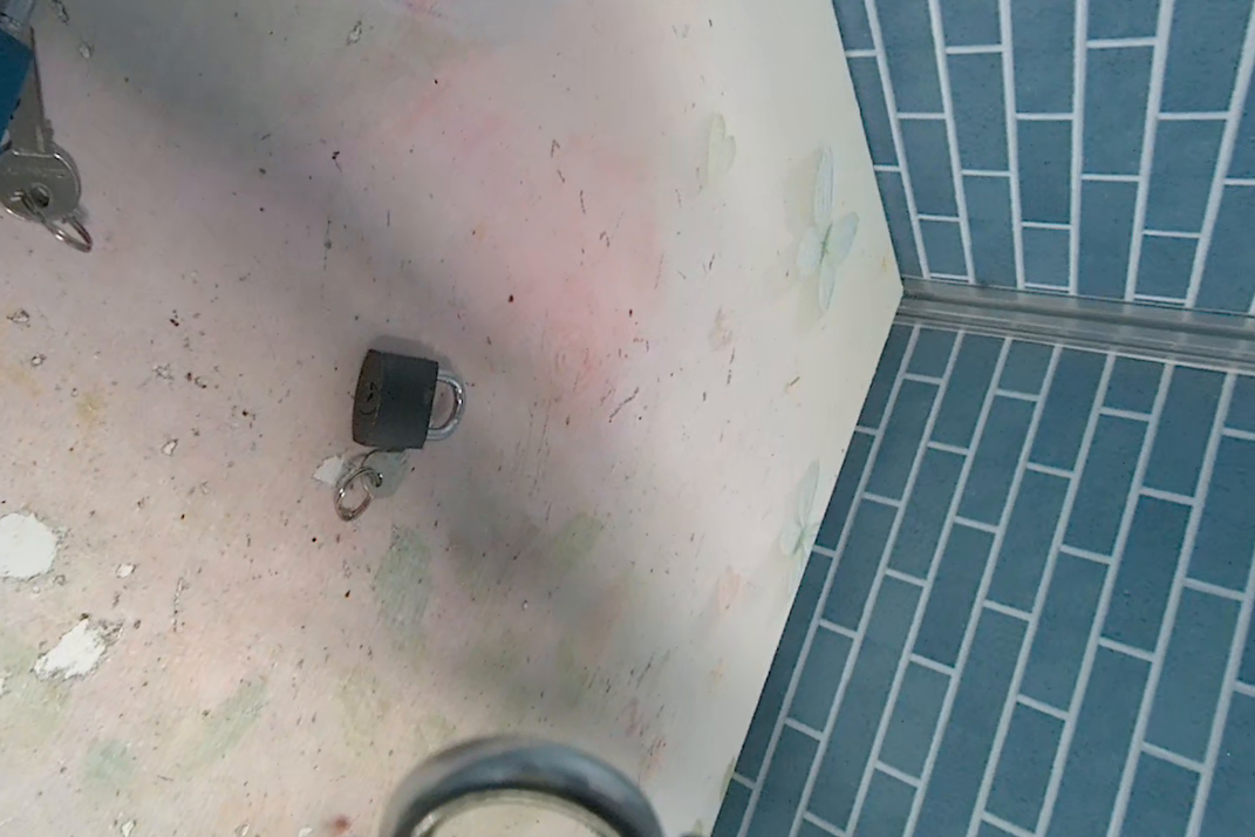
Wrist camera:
If the image were flipped top to bottom before planning, on which side, left or right, would the black padlock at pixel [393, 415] appear?
A) right B) left

B)

Would nudging the camera leftward bring the black padlock closer to the middle of the view?
A) yes B) no

A)

